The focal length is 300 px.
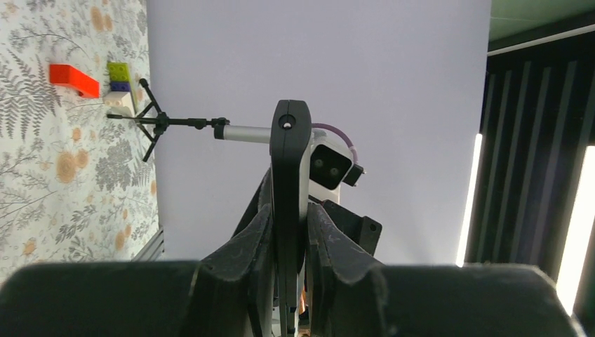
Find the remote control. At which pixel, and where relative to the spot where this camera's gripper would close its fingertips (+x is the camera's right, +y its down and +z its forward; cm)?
(290, 175), offset (-0.1, -1.7, -5.2)

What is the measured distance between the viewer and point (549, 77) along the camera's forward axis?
1893mm

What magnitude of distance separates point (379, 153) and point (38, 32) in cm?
77.7

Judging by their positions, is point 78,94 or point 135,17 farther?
point 135,17

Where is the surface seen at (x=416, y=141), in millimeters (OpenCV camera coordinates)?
(351, -90, 898)

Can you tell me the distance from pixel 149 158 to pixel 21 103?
0.41 m

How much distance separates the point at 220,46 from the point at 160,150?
321 mm

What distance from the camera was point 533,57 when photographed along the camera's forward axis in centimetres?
197.8

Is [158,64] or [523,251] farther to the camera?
[523,251]

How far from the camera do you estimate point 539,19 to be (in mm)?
1627

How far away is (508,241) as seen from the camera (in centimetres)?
239.9

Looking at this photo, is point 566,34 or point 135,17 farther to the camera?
point 566,34

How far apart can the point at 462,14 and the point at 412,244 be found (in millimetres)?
696

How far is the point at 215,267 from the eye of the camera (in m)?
0.07

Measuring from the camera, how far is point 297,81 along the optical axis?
82.8 centimetres

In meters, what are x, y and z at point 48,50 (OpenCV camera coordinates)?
(-0.327, -0.159, 0.390)

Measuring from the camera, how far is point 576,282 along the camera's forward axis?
1.68m

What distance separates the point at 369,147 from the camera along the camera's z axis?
2.908 ft
